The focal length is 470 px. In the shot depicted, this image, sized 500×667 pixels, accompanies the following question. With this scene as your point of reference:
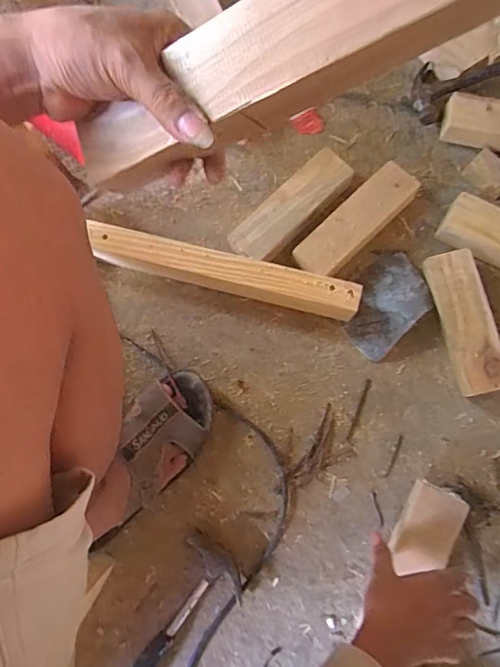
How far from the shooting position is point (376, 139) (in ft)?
2.31

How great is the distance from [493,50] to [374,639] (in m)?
0.80

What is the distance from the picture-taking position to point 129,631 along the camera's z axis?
0.58m

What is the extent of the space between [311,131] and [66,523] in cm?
66.2

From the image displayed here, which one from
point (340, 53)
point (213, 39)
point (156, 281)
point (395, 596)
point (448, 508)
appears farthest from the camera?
point (156, 281)

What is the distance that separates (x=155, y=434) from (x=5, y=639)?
35.8 cm

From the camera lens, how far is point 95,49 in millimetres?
262

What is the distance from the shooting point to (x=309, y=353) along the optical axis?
0.64 meters

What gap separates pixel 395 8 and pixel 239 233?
1.387 feet

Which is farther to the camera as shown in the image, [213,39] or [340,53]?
[213,39]

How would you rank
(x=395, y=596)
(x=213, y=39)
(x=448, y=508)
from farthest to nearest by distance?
(x=448, y=508) > (x=395, y=596) > (x=213, y=39)

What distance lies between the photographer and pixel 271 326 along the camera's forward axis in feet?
2.12

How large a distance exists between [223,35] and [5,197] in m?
0.18

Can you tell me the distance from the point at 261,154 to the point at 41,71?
0.47 m

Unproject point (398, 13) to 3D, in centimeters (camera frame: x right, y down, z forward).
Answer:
(7.0, -15.1, 22.0)

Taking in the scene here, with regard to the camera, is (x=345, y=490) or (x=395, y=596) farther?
(x=345, y=490)

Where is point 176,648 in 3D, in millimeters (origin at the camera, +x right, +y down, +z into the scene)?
(-90, 386, 572)

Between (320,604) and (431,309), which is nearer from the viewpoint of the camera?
(320,604)

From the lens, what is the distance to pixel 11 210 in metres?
0.15

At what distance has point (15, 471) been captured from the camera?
0.18 m

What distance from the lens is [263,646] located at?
576 millimetres

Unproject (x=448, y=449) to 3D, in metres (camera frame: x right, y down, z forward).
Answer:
(0.263, 0.154, 0.616)

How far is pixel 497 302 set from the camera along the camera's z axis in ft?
2.15
